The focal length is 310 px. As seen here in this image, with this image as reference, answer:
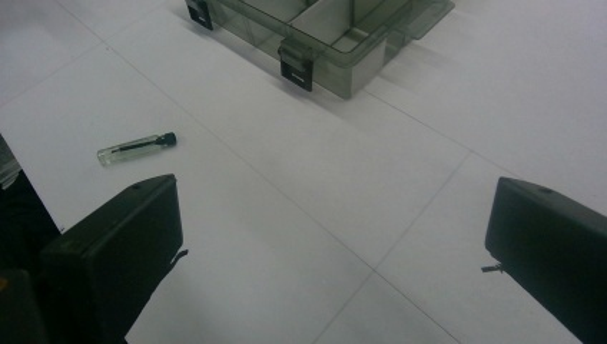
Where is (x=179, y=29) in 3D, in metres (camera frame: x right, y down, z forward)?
(-0.110, -0.128, 0.276)

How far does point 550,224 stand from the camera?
0.071 m

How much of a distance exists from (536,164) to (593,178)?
0.027m

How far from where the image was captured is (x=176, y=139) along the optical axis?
0.215 metres

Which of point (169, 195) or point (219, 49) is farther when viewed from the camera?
point (219, 49)

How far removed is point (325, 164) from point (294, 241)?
2.01 inches

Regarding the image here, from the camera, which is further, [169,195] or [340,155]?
[340,155]

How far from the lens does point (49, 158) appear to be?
22.1 cm

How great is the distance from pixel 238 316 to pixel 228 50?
0.200 metres

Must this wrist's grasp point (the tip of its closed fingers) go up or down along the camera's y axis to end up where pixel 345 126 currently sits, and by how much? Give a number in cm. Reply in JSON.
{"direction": "up", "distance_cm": 3.8}

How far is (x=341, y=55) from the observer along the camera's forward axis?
0.175 m

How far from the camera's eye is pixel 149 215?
0.074 metres

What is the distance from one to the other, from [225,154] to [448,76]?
0.161 m

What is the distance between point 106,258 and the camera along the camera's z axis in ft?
0.195

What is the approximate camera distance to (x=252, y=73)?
0.237m

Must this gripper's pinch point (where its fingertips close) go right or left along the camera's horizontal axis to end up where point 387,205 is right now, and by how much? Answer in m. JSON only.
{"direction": "right", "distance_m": 0.038}

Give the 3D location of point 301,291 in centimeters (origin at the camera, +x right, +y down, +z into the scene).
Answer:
(0.0, 6.0, 15.7)

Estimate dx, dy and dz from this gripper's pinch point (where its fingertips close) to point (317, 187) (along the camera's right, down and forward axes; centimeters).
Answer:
(0.0, 0.0, 7.1)

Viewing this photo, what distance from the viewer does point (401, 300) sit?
14.9 centimetres

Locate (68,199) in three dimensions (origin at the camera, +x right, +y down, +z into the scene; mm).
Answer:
(-153, 18, 201)

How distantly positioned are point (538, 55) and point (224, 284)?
252mm

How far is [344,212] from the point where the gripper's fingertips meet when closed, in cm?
6.5

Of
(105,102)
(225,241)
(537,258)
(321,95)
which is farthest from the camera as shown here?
(105,102)

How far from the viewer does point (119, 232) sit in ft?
0.207

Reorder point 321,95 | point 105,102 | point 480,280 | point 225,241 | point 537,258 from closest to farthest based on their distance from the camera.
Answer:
point 537,258, point 480,280, point 225,241, point 321,95, point 105,102

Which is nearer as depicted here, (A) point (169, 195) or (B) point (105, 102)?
(A) point (169, 195)

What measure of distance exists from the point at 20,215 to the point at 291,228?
0.291m
